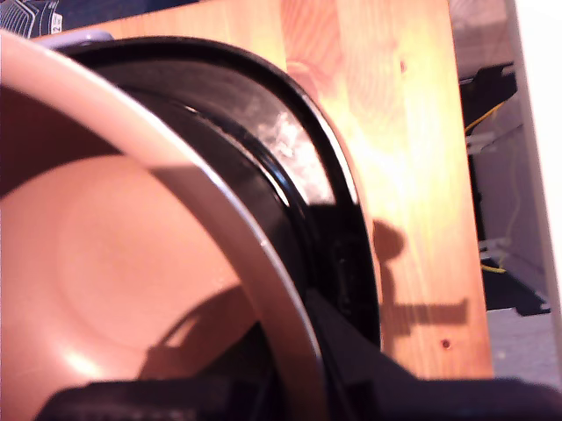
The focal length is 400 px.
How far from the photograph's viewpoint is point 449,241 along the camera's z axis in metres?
0.324

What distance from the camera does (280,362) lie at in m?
0.087

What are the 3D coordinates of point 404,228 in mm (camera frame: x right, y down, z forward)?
(99, 16, 327)

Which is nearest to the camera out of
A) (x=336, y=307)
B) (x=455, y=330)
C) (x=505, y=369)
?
(x=336, y=307)

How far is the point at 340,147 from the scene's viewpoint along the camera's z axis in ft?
0.527

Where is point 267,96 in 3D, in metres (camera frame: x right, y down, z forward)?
(-0.007, -0.047, 0.166)

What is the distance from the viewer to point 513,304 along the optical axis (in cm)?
95.4

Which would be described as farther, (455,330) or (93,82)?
(455,330)

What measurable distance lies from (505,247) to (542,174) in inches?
21.06

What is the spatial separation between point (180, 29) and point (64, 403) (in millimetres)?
347

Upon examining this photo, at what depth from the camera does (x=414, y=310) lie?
328mm

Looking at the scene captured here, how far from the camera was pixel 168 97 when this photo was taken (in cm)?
17.1

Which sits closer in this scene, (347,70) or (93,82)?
(93,82)

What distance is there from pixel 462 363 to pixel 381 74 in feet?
0.806

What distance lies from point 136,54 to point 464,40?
114.5 cm

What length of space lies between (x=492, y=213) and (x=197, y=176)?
850 mm

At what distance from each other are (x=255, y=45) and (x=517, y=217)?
570 mm

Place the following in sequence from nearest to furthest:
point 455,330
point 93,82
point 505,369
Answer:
point 93,82 < point 455,330 < point 505,369

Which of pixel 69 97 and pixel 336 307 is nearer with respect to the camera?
pixel 69 97

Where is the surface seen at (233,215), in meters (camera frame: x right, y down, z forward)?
(-0.010, 0.001, 0.079)

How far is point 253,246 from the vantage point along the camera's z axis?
0.080 meters

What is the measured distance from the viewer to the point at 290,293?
0.268 ft

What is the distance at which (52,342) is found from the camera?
160mm
